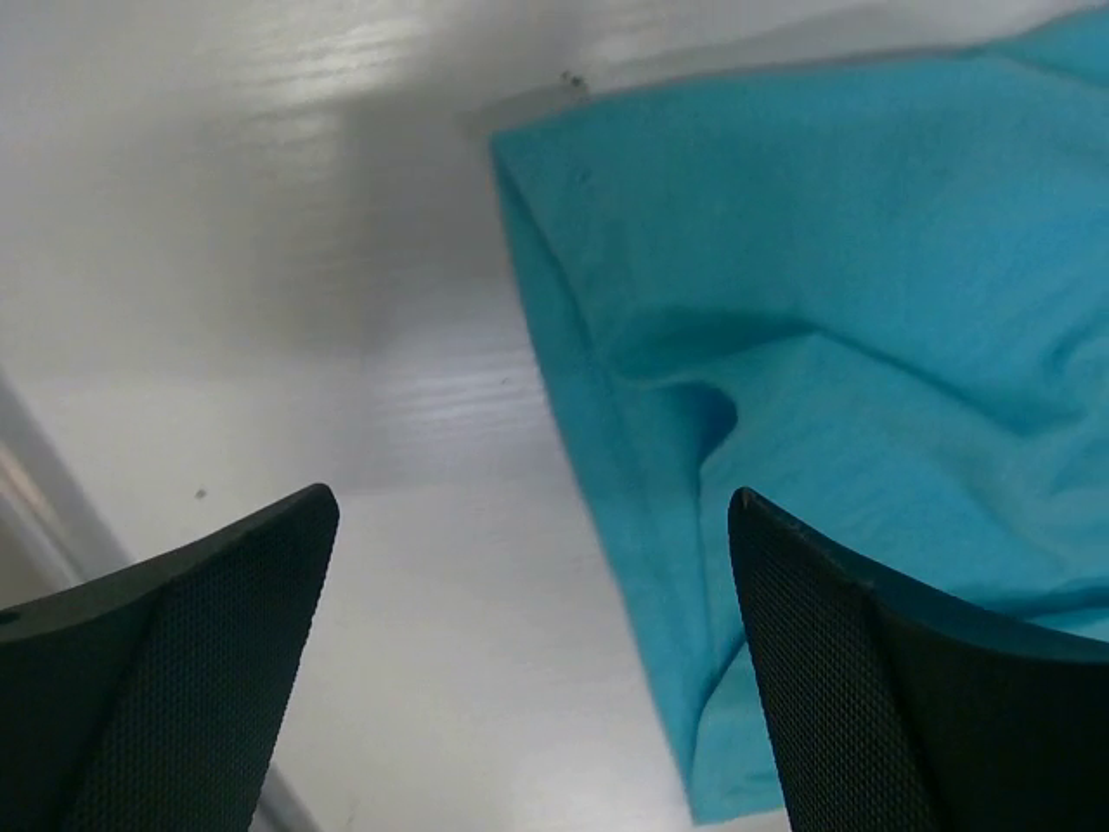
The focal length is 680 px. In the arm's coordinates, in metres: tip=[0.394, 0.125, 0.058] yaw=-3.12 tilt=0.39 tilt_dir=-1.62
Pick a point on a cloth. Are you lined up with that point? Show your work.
Cloth: pixel (815, 286)
Spot straight below the gripper: (529, 408)
Error right in the picture ≈ 0.072 m
Error up in the picture ≈ 0.035 m
Picture right, in the arm's axes = (cos(yaw), sin(yaw)) = (cos(-3.12), sin(-3.12)) = (-1.000, -0.022)
Picture up, in the arm's axes = (-sin(yaw), cos(yaw)) = (0.022, -1.000)
Move = error right × picture right + error up × picture up = 0.072 × (-1.000, -0.022) + 0.035 × (0.022, -1.000) = (-0.071, -0.037) m
Goal = tip + move = (0.394, 0.125) + (-0.071, -0.037) = (0.323, 0.088) m
Distance to move = √((-0.071)² + (-0.037)²) = 0.080 m
Lined up (within 0.02 m)? 0.080 ≥ 0.02, so no
